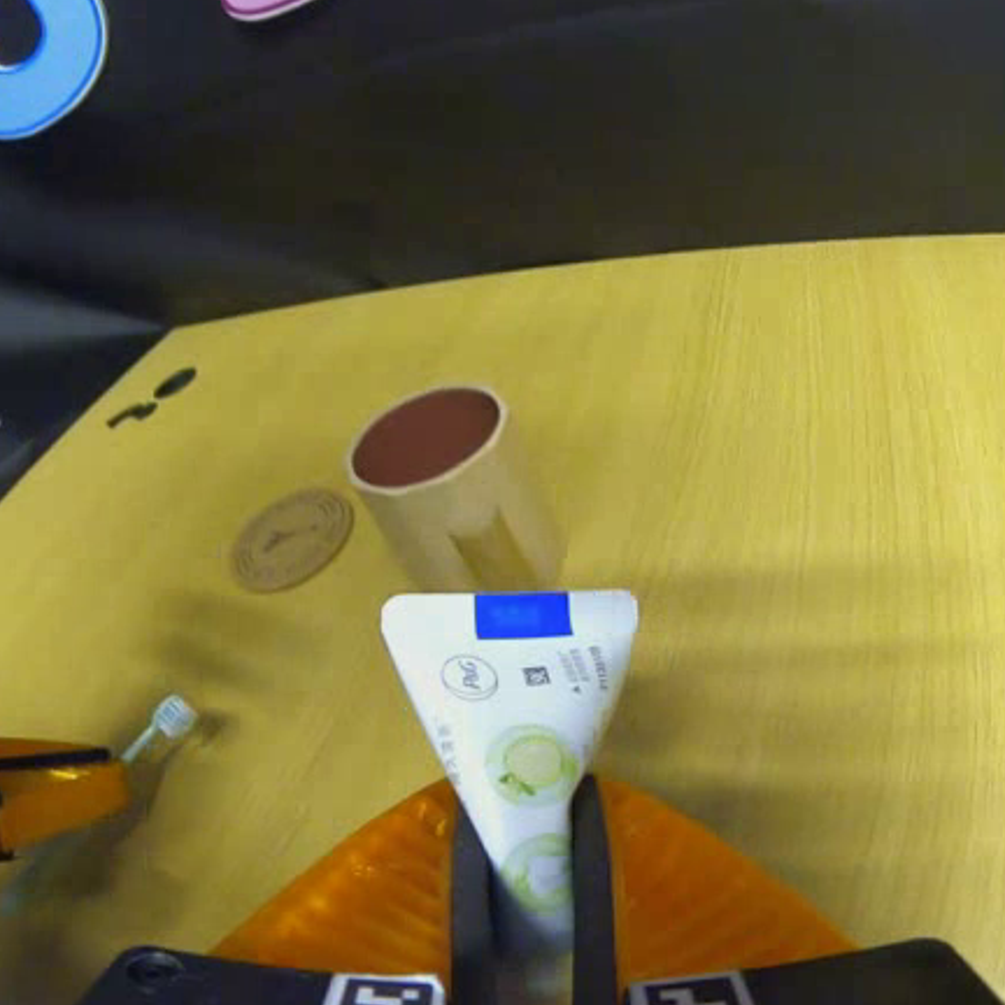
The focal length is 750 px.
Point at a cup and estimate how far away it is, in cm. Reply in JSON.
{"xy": [461, 512], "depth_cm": 31.2}
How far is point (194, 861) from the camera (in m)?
0.275
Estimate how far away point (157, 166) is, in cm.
59.8
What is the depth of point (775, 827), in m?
0.227
